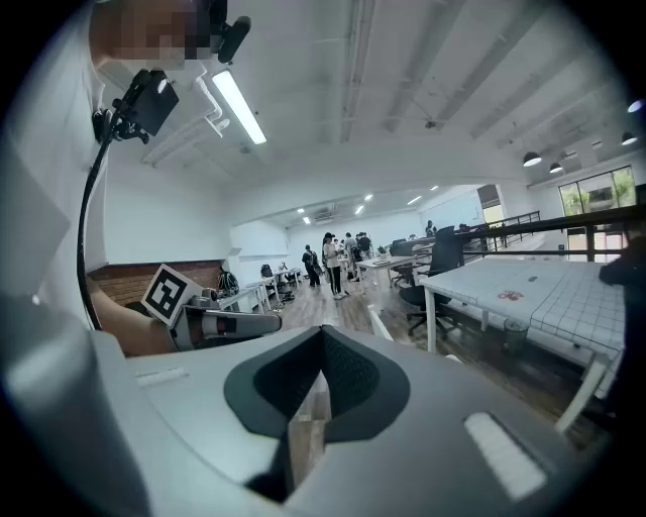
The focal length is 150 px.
[request] distance from camera to the spot at pixel <212, 262>? Tell me briefly.
[reply] About 2.67 m.
[request] Range to the spot at pixel <268, 235>? Answer in a sentence.
[reply] That's 5.07 m.
[request] Say the depth of the spot at pixel <363, 180>. Tell me briefly.
[reply] Somewhere near 3.01 m.
[request] For this image, is the camera closer to the spot at pixel <452, 347> or not, when compared with the spot at pixel <345, 297>? Answer yes or no.
[reply] yes
[request] How far away from the viewer does the spot at pixel <336, 193> sit? Tell me briefly.
[reply] Roughly 3.04 m.
